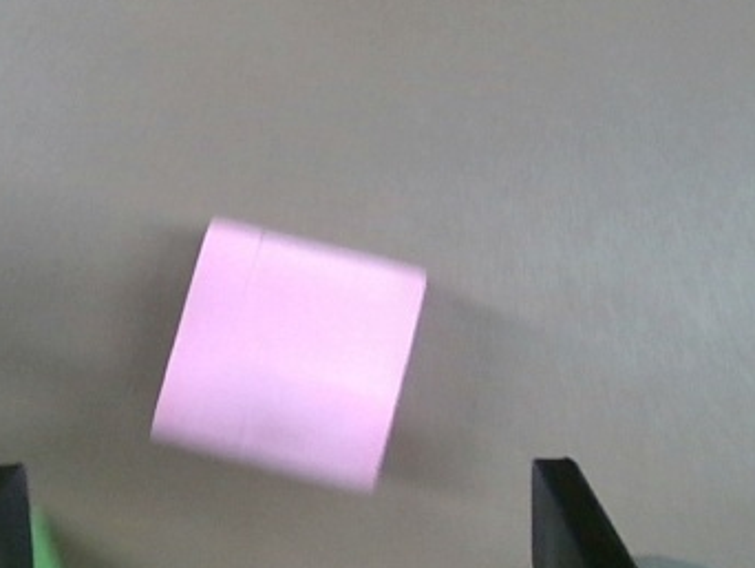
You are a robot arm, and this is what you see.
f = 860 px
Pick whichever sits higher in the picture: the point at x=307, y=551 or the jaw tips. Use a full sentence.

The jaw tips are higher in the picture.

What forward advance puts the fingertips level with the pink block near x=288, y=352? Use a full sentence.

The forward offset of the pink block near x=288, y=352 from the gripper's fingertips along the approach axis is 0.071 meters.

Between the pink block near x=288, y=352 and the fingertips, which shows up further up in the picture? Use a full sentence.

The pink block near x=288, y=352 is further up in the picture.

